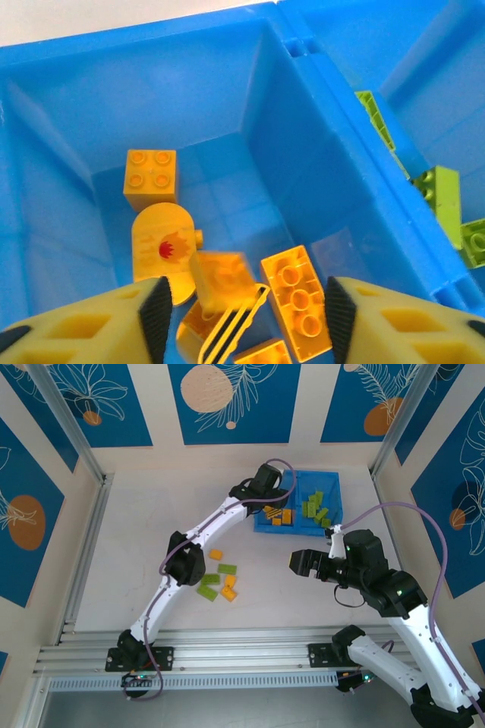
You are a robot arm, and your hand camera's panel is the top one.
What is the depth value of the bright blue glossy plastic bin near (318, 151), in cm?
Approx. 16 centimeters.
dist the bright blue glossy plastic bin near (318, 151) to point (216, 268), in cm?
Approx. 8 centimeters.
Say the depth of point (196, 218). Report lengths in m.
Approx. 0.22 meters.
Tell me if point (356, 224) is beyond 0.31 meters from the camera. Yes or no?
No.
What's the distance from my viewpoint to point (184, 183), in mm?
Approx. 231 millimeters.
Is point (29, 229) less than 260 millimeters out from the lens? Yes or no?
Yes.
